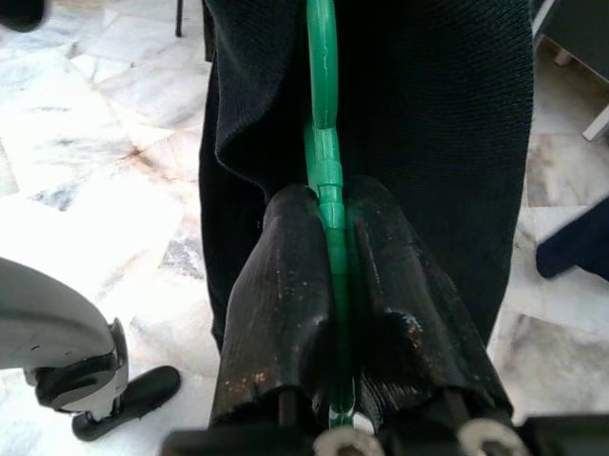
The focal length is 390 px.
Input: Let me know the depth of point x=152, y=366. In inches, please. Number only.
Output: 29
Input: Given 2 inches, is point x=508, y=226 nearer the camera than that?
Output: No
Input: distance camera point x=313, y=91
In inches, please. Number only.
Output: 3
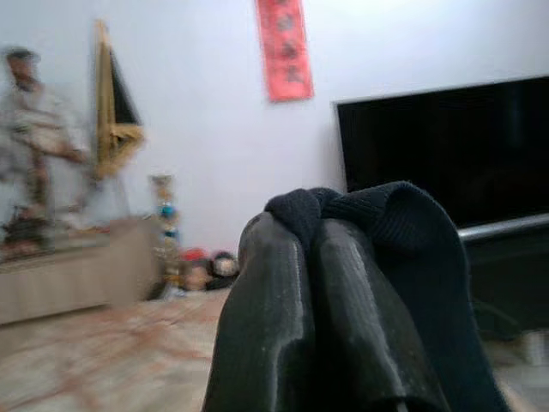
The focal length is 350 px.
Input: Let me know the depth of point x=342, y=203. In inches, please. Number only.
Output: 4
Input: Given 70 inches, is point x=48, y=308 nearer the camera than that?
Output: Yes
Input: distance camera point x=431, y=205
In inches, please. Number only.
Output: 4
